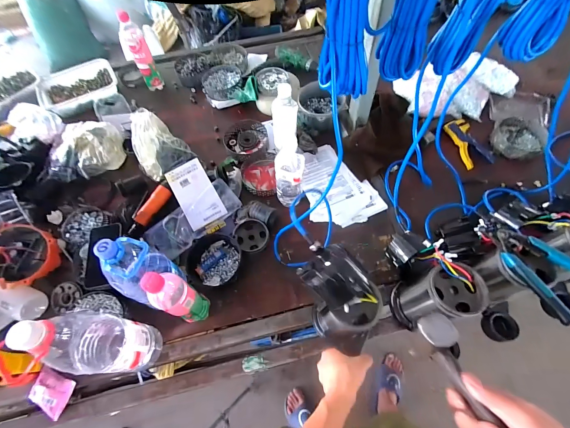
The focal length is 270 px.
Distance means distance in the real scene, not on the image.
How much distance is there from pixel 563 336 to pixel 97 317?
182.3 centimetres

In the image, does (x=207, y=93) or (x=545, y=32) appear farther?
(x=207, y=93)

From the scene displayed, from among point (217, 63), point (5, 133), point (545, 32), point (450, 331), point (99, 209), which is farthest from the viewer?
point (217, 63)

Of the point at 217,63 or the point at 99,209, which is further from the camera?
the point at 217,63

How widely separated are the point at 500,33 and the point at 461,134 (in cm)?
41.7

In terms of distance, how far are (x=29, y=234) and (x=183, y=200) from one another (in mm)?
353

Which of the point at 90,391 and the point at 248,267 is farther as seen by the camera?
the point at 90,391

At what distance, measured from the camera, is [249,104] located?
38.26 inches

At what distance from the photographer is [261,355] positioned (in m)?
0.575

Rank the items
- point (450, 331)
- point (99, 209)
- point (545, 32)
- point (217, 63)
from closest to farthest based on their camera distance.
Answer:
point (450, 331)
point (545, 32)
point (99, 209)
point (217, 63)

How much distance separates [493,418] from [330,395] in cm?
21.0

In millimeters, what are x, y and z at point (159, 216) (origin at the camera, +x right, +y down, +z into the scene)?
(-346, 9, 742)

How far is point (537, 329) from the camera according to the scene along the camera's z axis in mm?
1274

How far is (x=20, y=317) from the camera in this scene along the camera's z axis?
0.573 meters

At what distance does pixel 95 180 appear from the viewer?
30.82 inches

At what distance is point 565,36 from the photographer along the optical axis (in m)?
1.342

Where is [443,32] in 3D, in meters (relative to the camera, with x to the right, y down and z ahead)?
(0.251, -0.287, 0.439)

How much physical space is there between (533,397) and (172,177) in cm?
169.4

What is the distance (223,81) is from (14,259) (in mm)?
784

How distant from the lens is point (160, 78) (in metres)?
1.001

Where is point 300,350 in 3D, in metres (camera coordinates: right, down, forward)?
(0.033, 0.291, 0.571)

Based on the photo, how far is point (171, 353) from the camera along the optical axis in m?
0.575

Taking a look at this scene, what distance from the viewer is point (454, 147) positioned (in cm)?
83.3
